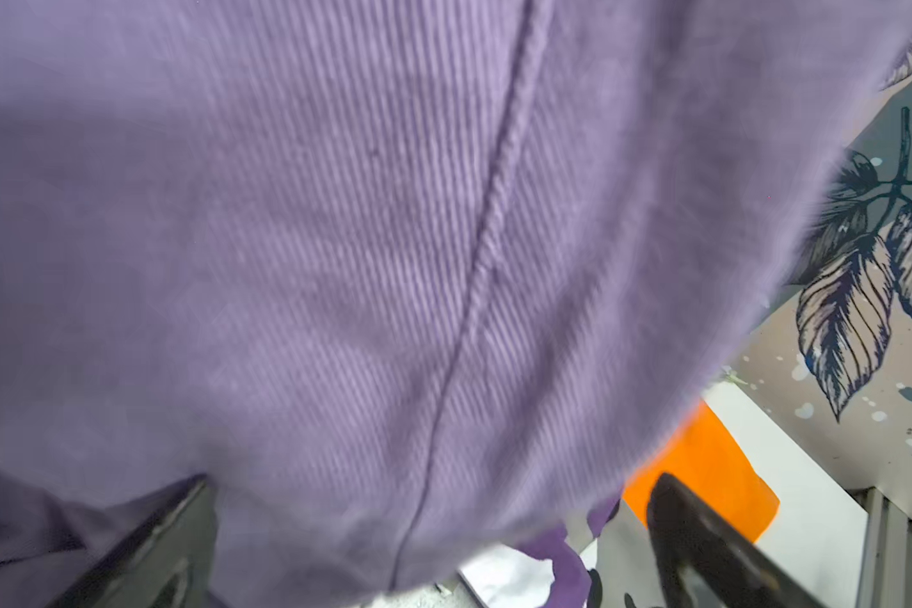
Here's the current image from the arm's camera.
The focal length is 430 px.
Relative to the end effector, the hanging lilac cloth located at (350, 171) falls on the left.
For the arm to point straight at the hanging lilac cloth located at (350, 171), its up/down shift in the gripper's own frame is 71 mm up.
